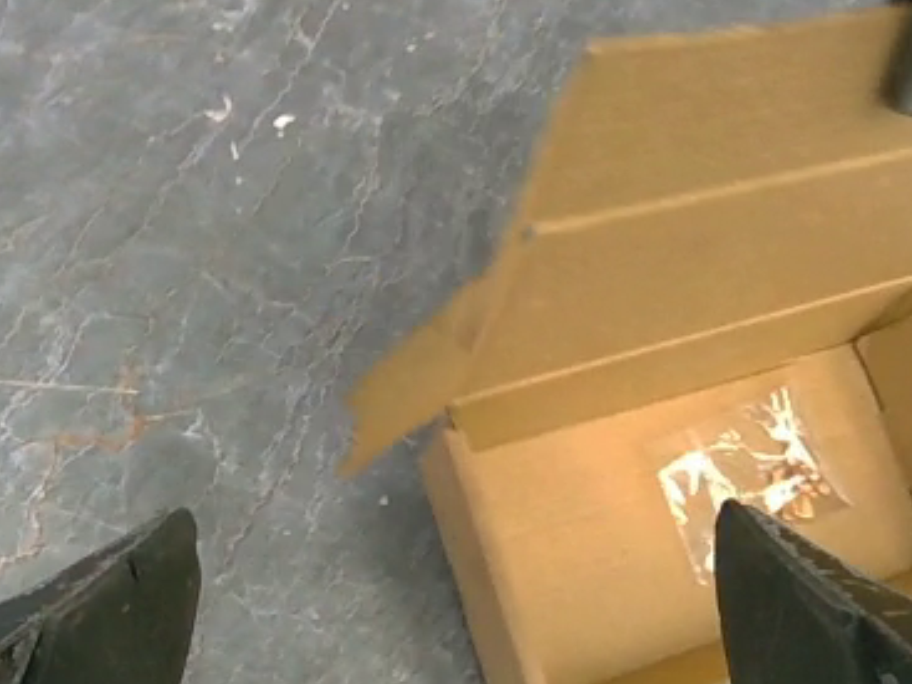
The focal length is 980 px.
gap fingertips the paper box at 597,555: 7 inches
